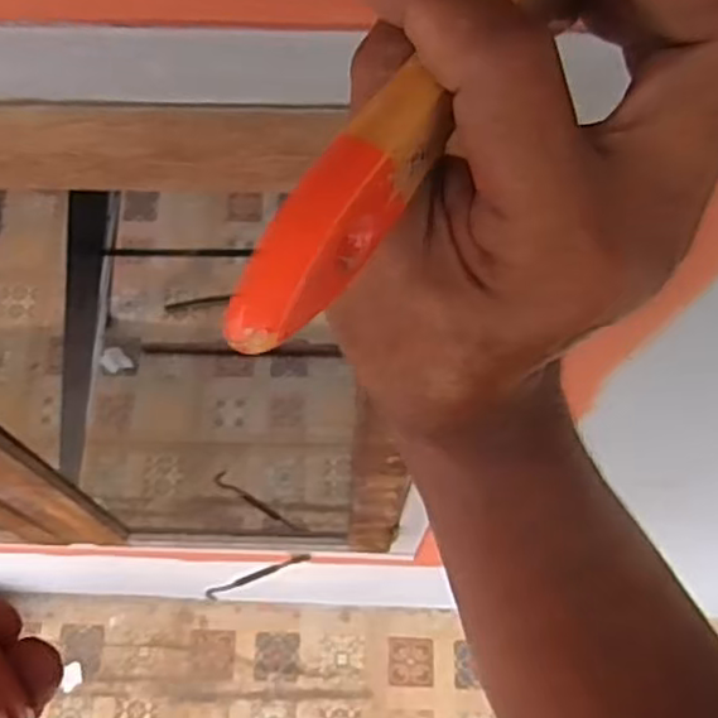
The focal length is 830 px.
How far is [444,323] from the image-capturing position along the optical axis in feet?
0.630

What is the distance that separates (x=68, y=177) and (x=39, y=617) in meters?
1.952

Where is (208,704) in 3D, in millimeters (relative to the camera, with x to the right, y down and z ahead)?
(-365, 826, 2092)

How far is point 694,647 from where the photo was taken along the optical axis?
316 mm

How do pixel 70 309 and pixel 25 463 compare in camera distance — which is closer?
pixel 25 463

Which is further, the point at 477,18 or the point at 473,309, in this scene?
the point at 473,309

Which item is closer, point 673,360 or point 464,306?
point 464,306

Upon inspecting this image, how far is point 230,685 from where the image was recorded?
211.2 centimetres

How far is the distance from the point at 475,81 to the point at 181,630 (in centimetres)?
217.5

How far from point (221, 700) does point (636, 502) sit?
1.353m

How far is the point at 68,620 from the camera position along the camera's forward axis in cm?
211.5

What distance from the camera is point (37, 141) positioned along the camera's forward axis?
14.35 inches

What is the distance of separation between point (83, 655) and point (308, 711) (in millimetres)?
567

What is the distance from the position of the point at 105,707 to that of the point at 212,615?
0.319 meters

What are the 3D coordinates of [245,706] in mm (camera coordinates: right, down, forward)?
(-276, 827, 2089)

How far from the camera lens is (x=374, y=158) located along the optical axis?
16.3 centimetres

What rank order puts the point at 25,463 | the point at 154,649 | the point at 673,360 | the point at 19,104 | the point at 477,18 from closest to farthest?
the point at 477,18
the point at 19,104
the point at 25,463
the point at 154,649
the point at 673,360

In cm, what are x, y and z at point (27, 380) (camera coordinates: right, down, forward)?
(-92.5, 5.6, 230.7)

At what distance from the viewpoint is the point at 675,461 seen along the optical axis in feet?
8.391

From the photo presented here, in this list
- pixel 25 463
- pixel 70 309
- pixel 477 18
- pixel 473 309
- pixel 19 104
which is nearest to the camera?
pixel 477 18

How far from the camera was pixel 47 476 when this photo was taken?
3.347ft

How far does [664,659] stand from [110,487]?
7.032 feet

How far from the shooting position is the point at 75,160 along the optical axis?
37.8 cm
